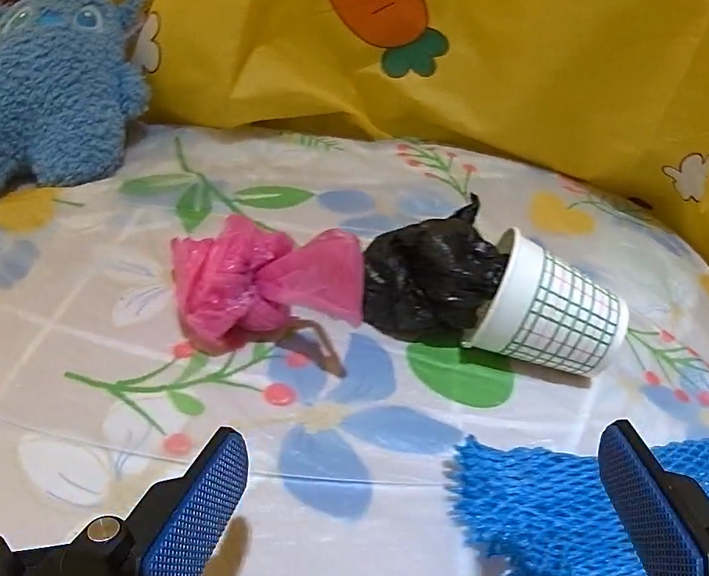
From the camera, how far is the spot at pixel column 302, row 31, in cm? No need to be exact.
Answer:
around 39 cm
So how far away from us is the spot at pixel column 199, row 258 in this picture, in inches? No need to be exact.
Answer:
around 8 in
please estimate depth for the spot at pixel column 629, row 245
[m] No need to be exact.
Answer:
around 0.37 m
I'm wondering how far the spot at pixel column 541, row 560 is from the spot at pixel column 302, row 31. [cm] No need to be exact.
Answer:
around 43 cm
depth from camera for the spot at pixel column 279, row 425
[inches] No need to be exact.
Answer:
around 8 in
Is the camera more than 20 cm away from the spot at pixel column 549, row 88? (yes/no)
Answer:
yes
